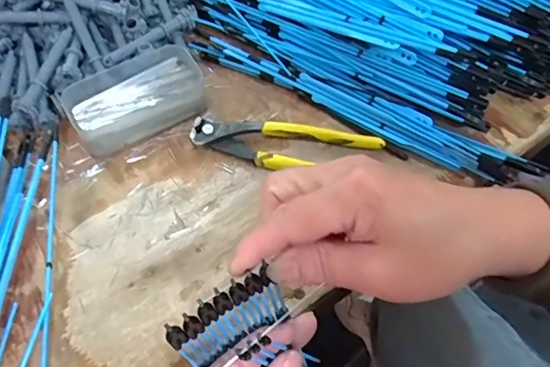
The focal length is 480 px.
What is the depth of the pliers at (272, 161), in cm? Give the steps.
Edge pixels: (190, 129), (385, 146)
Actual size across the line of sight: about 16.9 cm
Apparent size = sqrt((385 - 190)^2 + (146 - 129)^2) = 196 px
Distance from the camera = focal length * actual size / apparent size = 480 * 16.9 / 196 = 41.4 cm
